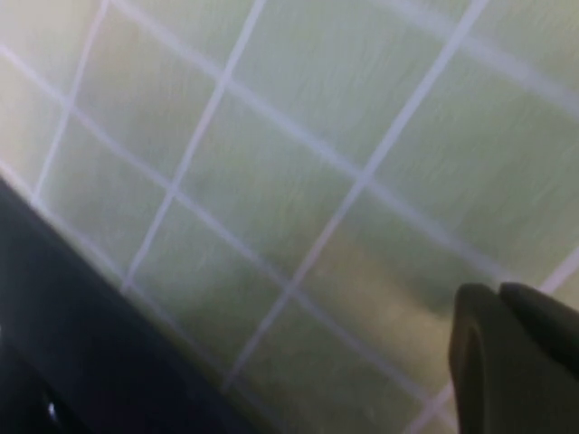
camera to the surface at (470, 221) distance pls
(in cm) Roughly 12.7 centimetres.
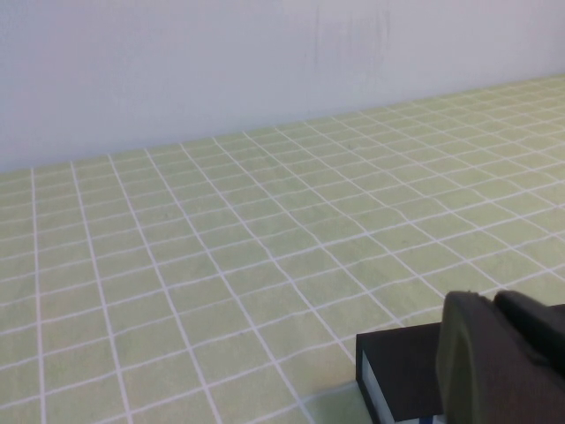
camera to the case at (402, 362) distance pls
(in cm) Roughly 30.5 centimetres.
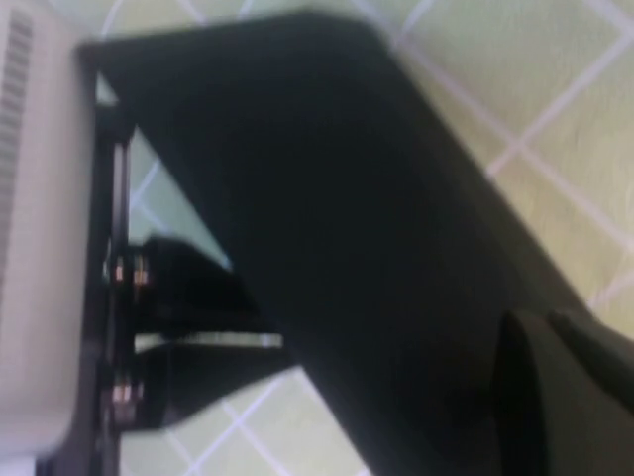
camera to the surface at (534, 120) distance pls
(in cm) Roughly 17.0 centimetres.
